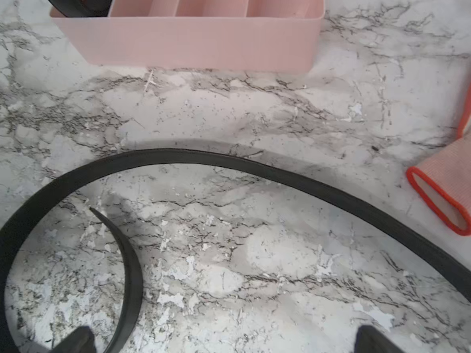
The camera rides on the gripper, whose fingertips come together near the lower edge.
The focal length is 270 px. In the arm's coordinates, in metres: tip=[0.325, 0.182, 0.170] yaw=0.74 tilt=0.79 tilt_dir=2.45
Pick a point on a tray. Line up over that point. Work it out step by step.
Tray: pixel (192, 39)
Where the gripper would land: (241, 306)
Gap right in the image: about -0.045 m
Gap up in the image: about 0.248 m
Image right, in the arm's axes = (cos(yaw), sin(yaw)) = (cos(0.74), sin(0.74)) = (0.738, 0.674)
Image up, in the arm's axes = (-sin(yaw), cos(yaw)) = (-0.674, 0.738)
Move = gap right * image right + gap up * image up = -0.045 * (0.738, 0.674) + 0.248 * (-0.674, 0.738) = (-0.200, 0.153) m
Goal = tip + move = (0.325, 0.182) + (-0.200, 0.153) = (0.125, 0.335) m
Length of the move = sqrt((-0.200)^2 + 0.153^2) = 0.252 m
Lined up to begin with (within 0.02 m)? 0.252 >= 0.02, so no
